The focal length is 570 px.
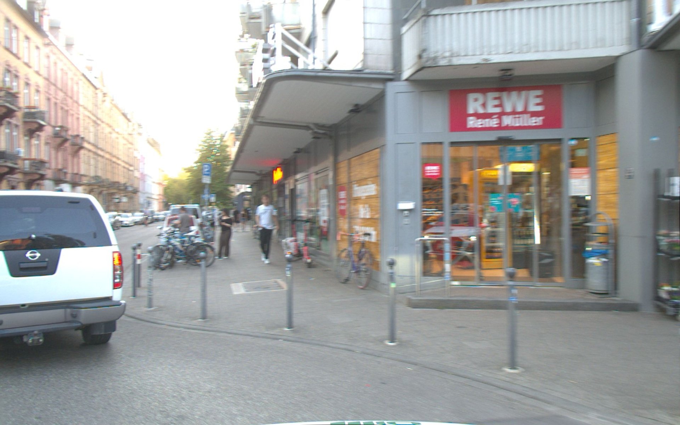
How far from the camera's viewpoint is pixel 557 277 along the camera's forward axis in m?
9.87

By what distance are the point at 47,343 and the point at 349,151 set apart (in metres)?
7.96

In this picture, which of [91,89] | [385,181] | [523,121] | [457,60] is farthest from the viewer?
[91,89]

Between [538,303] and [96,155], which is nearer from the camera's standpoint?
[538,303]

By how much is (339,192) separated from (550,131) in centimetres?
569

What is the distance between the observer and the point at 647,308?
780cm

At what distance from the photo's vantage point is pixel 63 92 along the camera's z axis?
52.8m

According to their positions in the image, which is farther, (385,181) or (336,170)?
(336,170)

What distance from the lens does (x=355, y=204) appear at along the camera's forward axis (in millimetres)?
12082

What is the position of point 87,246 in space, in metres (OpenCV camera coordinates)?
(-2.55, 0.36, 5.65)

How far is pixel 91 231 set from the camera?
596cm

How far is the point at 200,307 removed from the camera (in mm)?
9217

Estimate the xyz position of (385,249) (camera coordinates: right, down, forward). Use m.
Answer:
(0.69, 0.68, 9.98)

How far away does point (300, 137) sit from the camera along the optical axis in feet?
55.1

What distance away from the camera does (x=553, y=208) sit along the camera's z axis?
34.8 ft

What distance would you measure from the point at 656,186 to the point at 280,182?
63.1ft

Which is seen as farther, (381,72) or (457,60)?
(381,72)

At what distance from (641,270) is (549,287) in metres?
1.39

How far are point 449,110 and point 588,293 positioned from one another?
3.47 meters

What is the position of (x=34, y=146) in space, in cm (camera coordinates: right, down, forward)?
(-2403, -461, 4412)

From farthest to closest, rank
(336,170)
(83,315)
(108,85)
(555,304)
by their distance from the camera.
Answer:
(108,85) → (336,170) → (555,304) → (83,315)

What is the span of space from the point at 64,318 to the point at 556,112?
755cm

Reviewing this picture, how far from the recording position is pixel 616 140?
8.64 meters
